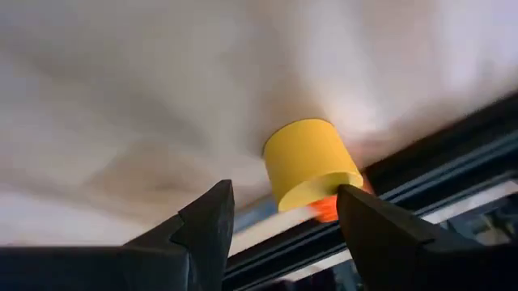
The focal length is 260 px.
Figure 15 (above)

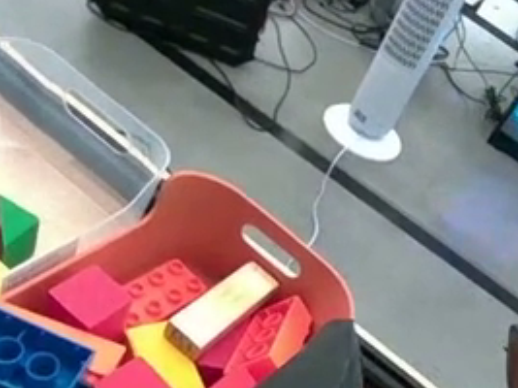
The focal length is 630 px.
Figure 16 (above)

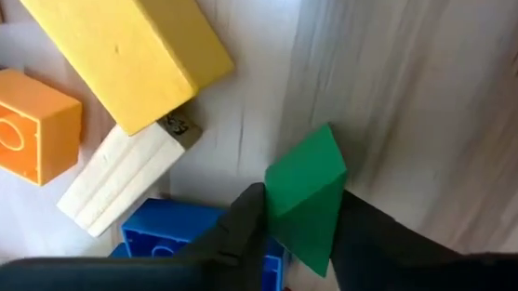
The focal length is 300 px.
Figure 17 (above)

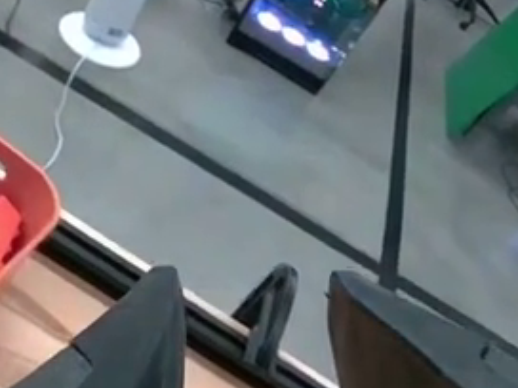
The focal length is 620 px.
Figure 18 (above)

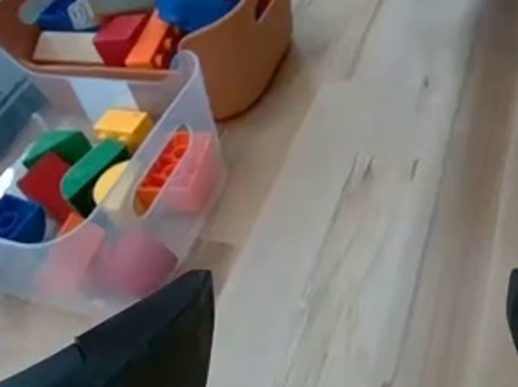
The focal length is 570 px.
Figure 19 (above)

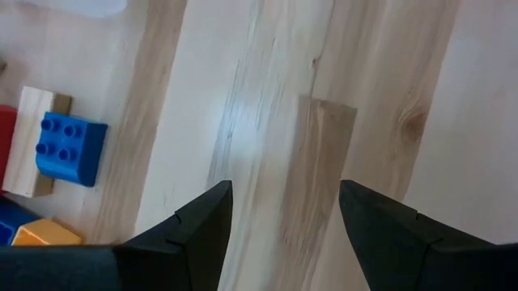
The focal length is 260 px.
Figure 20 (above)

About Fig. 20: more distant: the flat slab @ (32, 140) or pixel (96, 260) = The flat slab @ (32, 140)
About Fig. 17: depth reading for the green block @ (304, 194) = 8.5 cm
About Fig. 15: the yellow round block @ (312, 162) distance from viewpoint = 9.9 cm
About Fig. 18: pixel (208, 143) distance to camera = 226.1 cm
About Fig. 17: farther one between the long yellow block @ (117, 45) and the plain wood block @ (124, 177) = The plain wood block
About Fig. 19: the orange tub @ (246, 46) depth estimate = 36.7 cm
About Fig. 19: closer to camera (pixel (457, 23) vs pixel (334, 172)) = Pixel (334, 172)
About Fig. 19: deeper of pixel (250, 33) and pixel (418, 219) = Pixel (250, 33)
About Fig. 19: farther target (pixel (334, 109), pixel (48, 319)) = Pixel (334, 109)
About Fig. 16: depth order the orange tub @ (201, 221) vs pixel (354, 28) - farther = Pixel (354, 28)
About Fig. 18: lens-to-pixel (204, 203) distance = 203.7 cm
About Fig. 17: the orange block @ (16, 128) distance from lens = 11.0 cm
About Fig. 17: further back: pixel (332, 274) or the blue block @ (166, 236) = Pixel (332, 274)
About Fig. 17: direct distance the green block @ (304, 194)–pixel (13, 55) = 12.9 cm
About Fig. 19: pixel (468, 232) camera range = 28.7 cm
